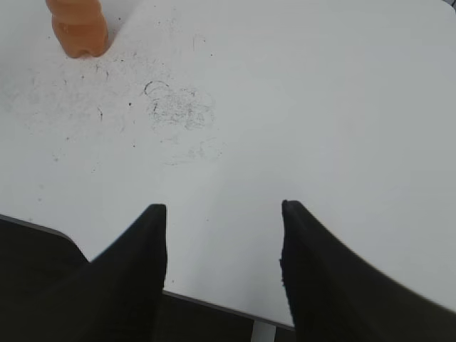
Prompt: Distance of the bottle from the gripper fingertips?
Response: 358 millimetres

